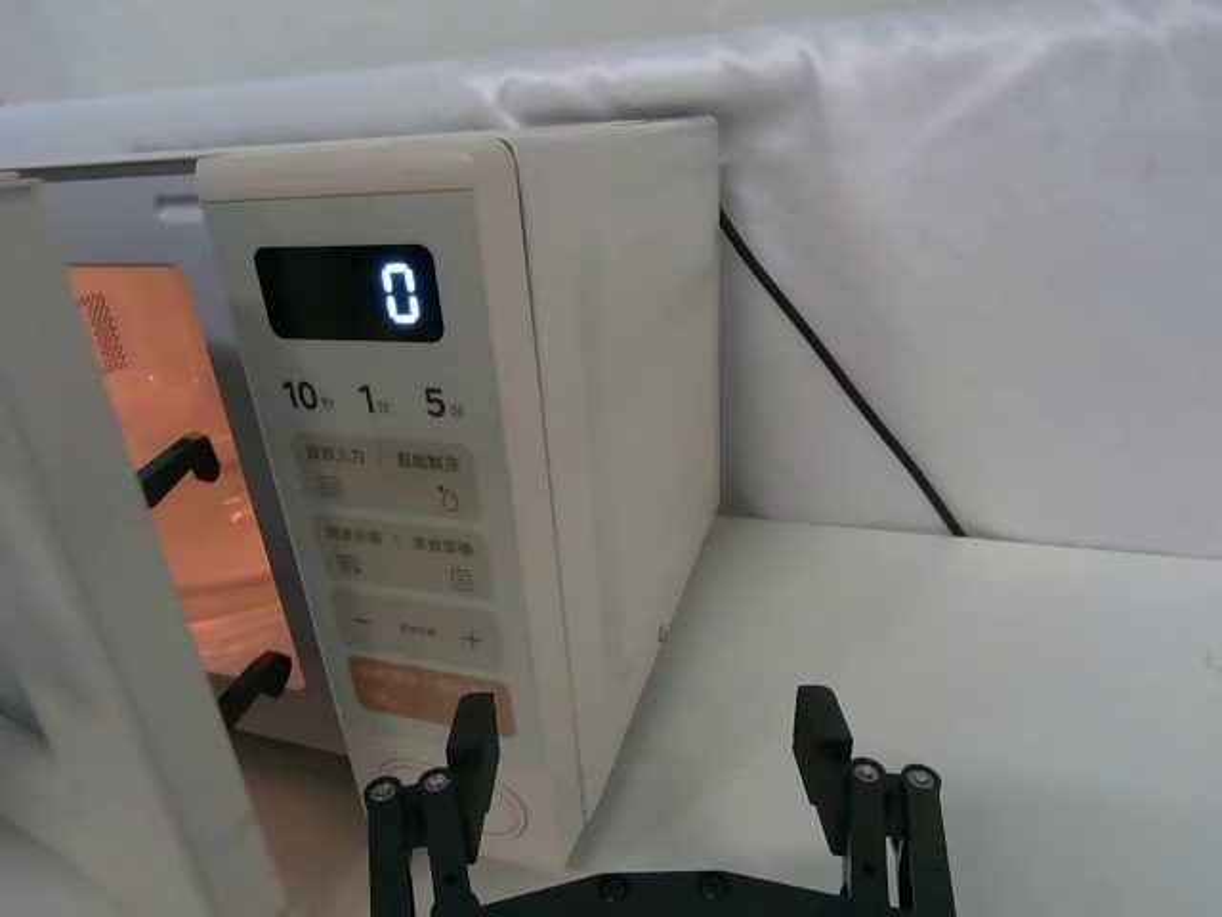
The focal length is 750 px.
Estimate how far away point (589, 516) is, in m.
0.25
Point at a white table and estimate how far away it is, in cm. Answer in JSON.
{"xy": [993, 690], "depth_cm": 35.9}
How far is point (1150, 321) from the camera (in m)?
0.39
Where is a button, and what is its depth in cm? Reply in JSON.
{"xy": [506, 814], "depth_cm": 25.8}
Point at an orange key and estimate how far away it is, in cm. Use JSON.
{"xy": [430, 694], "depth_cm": 24.3}
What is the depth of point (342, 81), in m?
0.47
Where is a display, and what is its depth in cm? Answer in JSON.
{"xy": [354, 291], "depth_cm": 18.9}
